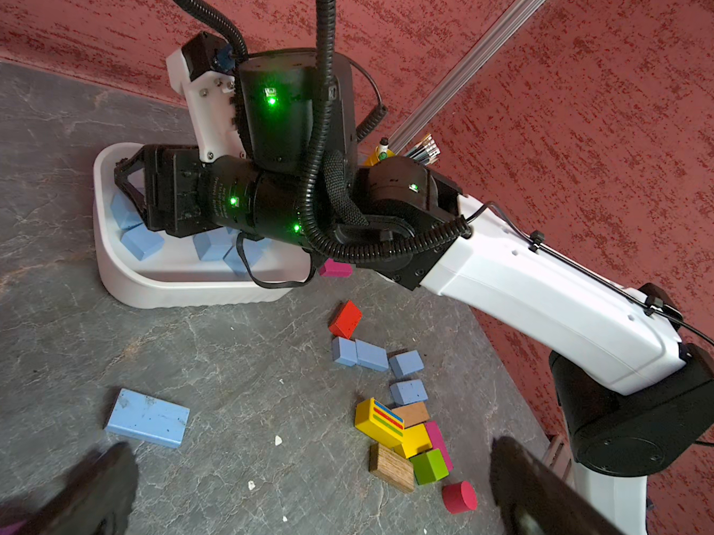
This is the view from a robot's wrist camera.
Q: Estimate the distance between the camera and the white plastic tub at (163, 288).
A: I'd say 31 cm.
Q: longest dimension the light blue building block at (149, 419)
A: 6 cm end to end.
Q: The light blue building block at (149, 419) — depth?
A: 30 cm.
